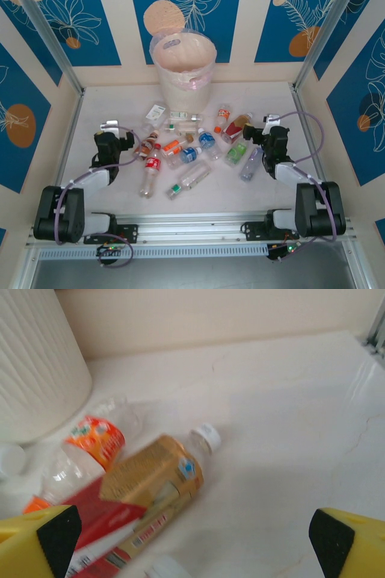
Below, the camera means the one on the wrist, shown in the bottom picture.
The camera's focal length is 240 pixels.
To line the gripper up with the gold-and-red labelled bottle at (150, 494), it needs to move 0.034 m left.
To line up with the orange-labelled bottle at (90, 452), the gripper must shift left.
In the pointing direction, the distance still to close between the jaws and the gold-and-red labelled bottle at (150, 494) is 0.074 m.
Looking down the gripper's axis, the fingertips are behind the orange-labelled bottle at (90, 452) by 0.132 m.
